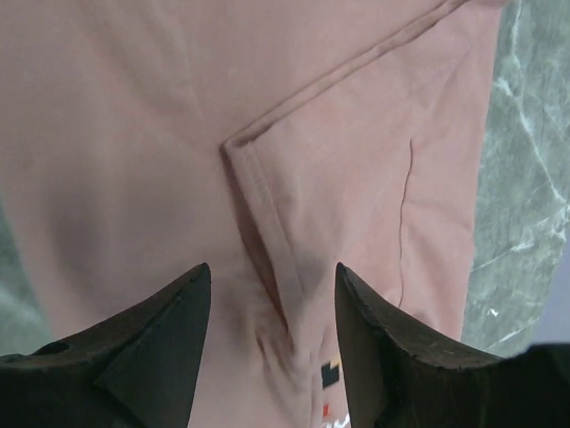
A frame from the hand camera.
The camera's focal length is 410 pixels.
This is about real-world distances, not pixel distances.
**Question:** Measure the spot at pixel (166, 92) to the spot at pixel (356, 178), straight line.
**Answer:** Around 10 centimetres.

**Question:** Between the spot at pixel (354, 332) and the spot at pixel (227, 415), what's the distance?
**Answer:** Roughly 15 centimetres.

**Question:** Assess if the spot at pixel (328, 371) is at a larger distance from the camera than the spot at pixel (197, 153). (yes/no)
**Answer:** Yes

